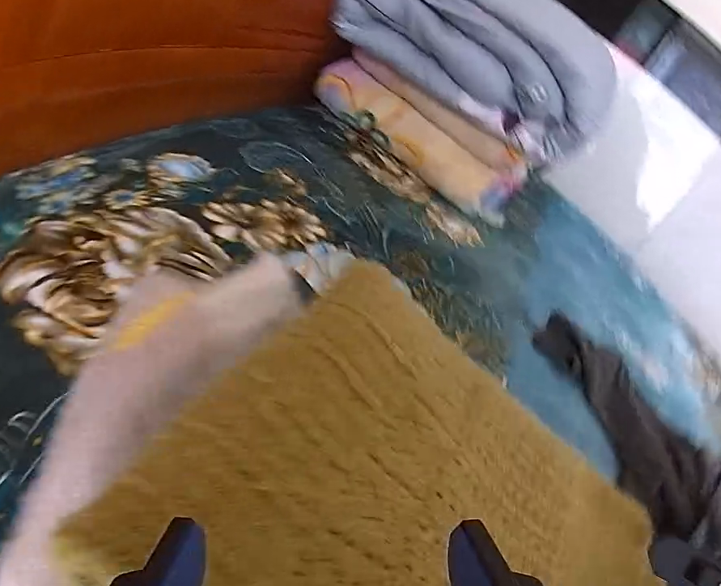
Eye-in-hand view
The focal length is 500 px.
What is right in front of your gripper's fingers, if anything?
A fuzzy piece of fabric is right at my gripper's fingers, though I can't tell for sure whether they are gripping it.
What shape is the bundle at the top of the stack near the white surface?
It is a thick, rounded bundle folded into layers.
Straight-line distance, the surface at (633, 139) to the pale pink garment at (144, 392)? [millimeters]
The actual distance between the surface at (633, 139) and the pale pink garment at (144, 392) is close to 1769 mm.
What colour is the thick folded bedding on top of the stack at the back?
It is grey.
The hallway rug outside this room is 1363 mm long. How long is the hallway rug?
The hallway rug is 1363 mm long.
